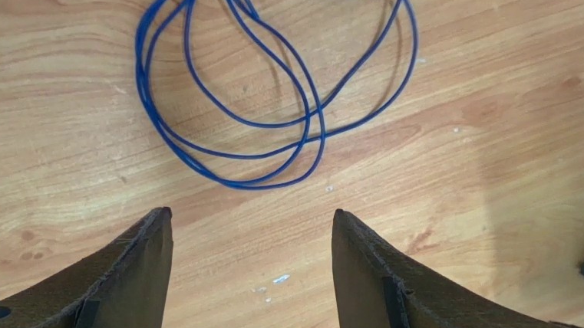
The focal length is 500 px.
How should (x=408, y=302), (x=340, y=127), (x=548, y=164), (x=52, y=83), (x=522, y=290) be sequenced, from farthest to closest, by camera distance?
1. (x=522, y=290)
2. (x=548, y=164)
3. (x=340, y=127)
4. (x=52, y=83)
5. (x=408, y=302)

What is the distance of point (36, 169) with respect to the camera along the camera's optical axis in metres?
0.217

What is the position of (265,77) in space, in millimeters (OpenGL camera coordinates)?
(-12, 39, -226)

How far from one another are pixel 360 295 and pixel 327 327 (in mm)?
173

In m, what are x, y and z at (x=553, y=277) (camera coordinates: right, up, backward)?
(0.148, -0.065, -0.293)

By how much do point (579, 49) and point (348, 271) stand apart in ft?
0.650

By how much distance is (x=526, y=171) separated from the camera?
0.268m

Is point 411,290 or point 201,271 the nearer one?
point 411,290

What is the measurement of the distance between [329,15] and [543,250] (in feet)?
0.587

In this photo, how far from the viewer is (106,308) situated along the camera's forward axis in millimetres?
81

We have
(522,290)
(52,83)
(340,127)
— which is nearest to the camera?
(52,83)

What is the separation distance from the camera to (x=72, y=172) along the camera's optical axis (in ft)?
0.724

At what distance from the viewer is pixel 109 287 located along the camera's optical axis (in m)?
0.086

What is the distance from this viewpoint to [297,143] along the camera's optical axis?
0.780 ft

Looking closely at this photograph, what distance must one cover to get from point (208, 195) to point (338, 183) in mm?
64

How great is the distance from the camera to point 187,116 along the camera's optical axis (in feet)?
0.735

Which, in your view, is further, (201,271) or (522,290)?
(522,290)

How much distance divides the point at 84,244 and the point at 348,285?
0.156m

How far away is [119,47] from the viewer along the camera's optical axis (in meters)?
0.209

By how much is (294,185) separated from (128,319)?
15.5cm

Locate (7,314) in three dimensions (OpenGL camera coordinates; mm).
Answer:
(-42, -22, -70)

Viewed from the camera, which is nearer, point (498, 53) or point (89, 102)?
point (89, 102)

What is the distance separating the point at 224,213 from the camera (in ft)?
0.793
